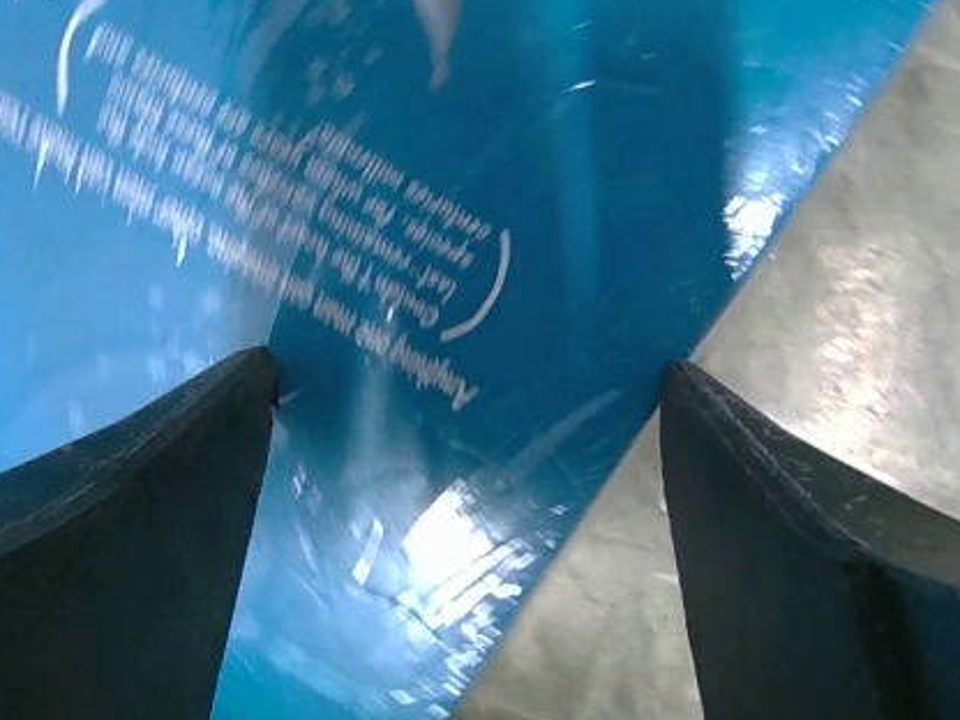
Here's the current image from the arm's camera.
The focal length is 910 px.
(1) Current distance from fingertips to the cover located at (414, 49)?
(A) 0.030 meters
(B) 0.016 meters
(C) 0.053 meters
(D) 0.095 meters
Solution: C
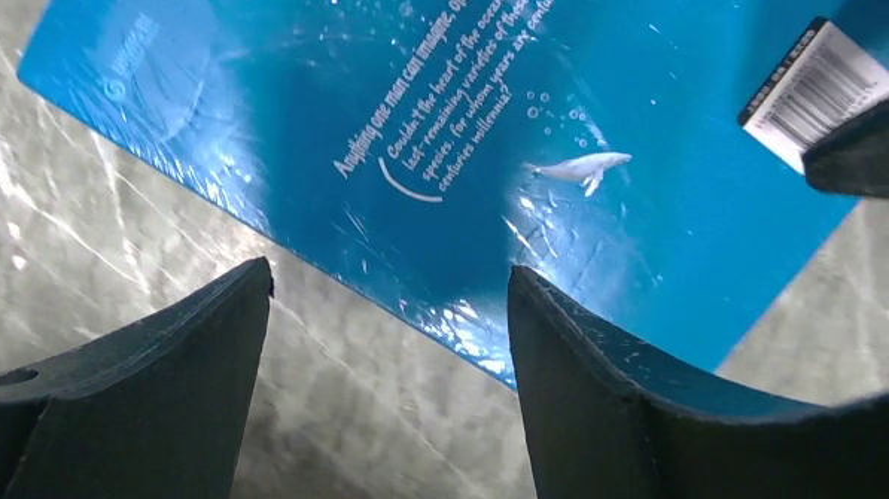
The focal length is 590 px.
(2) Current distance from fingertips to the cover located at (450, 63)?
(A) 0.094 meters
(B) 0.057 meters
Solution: B
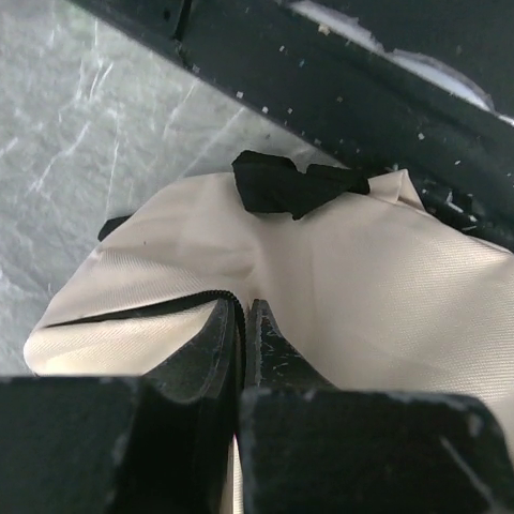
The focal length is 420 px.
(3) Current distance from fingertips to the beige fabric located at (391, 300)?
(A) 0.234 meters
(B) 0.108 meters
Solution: B
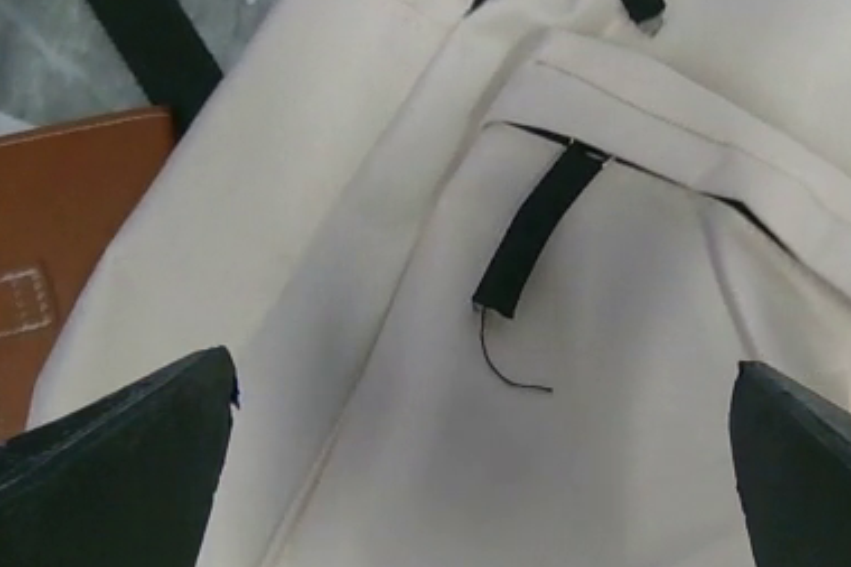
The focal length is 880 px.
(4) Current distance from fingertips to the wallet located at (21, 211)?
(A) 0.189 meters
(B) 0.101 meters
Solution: A
